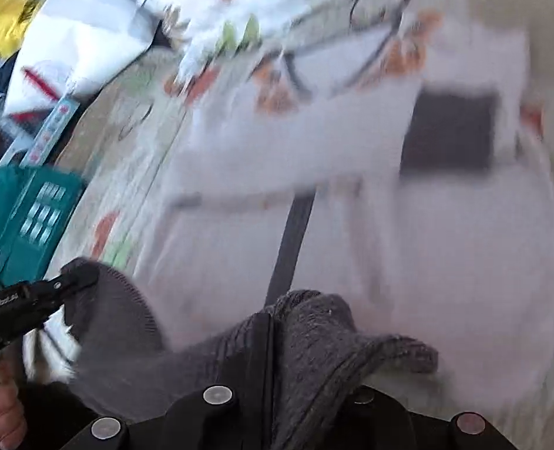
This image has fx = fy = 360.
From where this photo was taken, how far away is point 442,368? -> I'd say 17.3 centimeters.
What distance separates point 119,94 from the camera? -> Point 119,94 sits about 82.3 centimeters away.
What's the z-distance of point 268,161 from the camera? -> Close to 37.0 centimeters.
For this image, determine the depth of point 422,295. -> Roughly 20.3 centimeters from the viewpoint.
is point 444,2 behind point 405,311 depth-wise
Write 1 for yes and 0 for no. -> 1
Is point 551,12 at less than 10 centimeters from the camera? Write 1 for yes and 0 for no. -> 0
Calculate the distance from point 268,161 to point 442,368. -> Approximately 26.4 centimeters.
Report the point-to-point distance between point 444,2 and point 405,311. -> Roughly 37.2 centimeters in a straight line.
